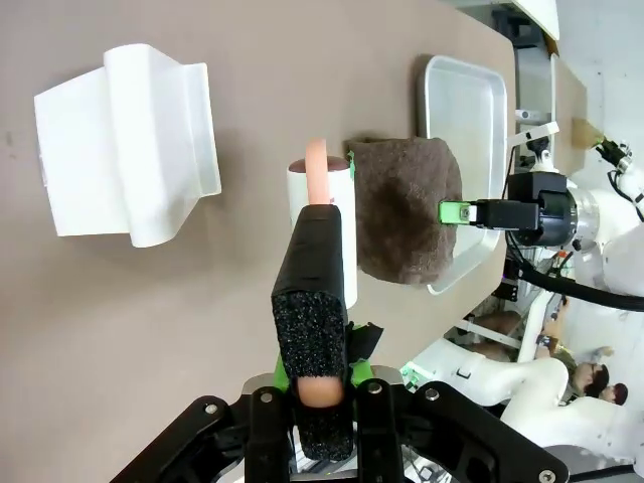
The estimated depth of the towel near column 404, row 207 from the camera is 35.6 cm.
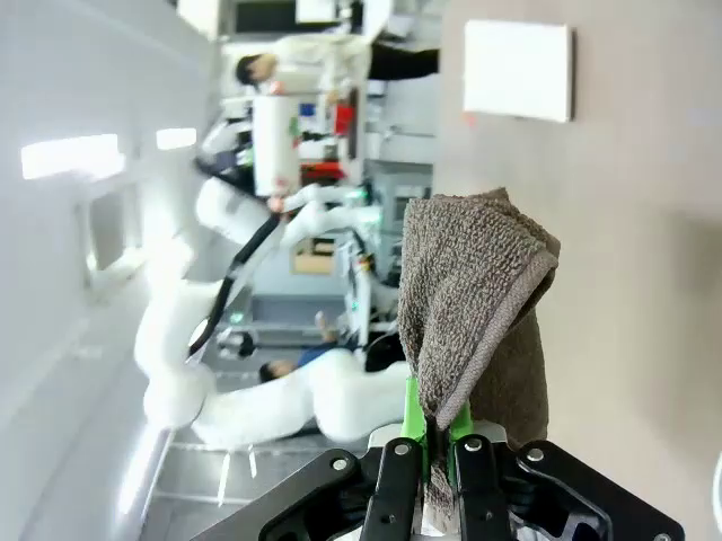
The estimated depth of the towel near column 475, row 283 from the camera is 11.5 cm.
